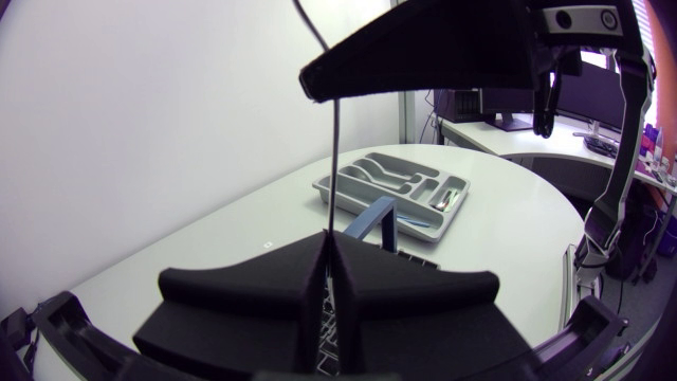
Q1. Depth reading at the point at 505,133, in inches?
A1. 40.8 inches

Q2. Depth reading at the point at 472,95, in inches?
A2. 47.1 inches

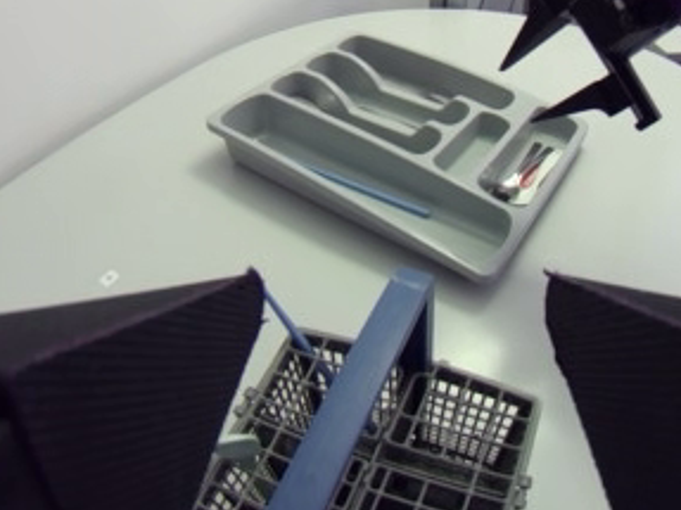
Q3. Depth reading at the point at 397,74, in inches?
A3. 28.1 inches

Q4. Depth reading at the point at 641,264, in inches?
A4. 18.6 inches

